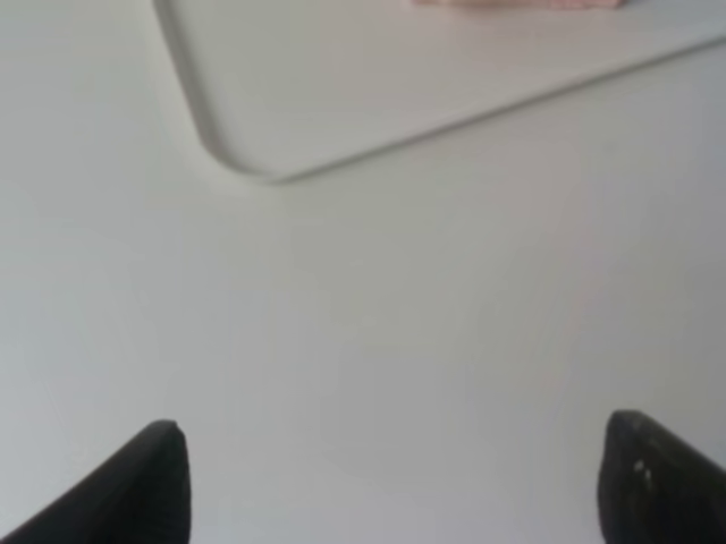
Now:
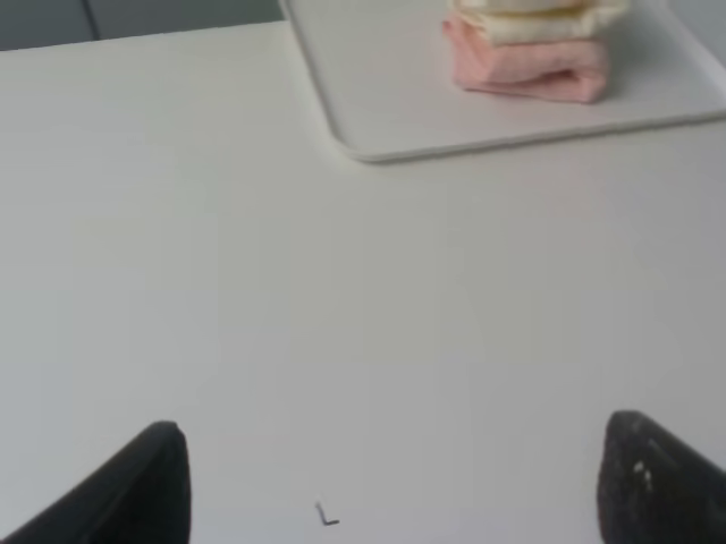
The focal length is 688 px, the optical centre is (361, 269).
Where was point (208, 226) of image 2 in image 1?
[24, 353]
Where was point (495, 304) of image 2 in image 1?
[464, 429]
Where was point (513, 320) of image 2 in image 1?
[491, 454]
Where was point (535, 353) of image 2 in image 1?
[525, 511]
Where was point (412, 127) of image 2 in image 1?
[322, 90]
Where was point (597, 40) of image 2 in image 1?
out of view
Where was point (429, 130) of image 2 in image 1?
[349, 93]
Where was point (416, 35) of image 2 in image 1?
out of view
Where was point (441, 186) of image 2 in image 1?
[375, 207]
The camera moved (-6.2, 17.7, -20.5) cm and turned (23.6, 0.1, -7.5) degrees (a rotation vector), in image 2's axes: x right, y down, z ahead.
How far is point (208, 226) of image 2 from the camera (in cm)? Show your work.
In image 1: (24, 353)
Lens distortion: small
With the camera's turn undone = (24, 353) rotated by (-23.6, -0.1, 7.5) degrees = (-53, 619)
Parallax in y = 619 - 226 = 393 px
Pixels from centre = 619 - 269 = 350 px
Depth = (focal length * move down - pixels from centre * move ahead) / parallax = (688 * 17.7 - 350 * (-20.5)) / 393 = (12177.6 - (-7175)) / 393 = 19352.6 / 393 = 49.2 cm
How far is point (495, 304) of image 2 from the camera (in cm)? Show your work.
In image 1: (464, 429)
Lens distortion: small
With the camera's turn undone = (464, 429) rotated by (-23.6, -0.1, 7.5) degrees = (437, 797)
Parallax in y = 797 - 304 = 493 px
Pixels from centre = 797 - 269 = 528 px
Depth = (focal length * move down - pixels from centre * move ahead) / parallax = (688 * 17.7 - 528 * (-20.5)) / 493 = (12177.6 - (-10824)) / 493 = 23001.6 / 493 = 46.7 cm
